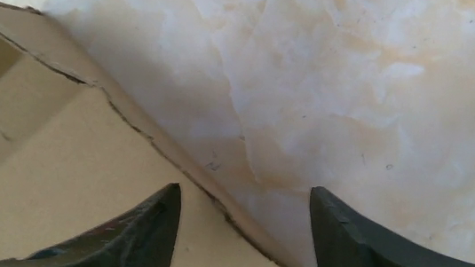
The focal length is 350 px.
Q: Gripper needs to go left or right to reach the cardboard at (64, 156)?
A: Should be left.
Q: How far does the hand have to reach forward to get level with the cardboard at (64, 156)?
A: It's 0.9 inches.
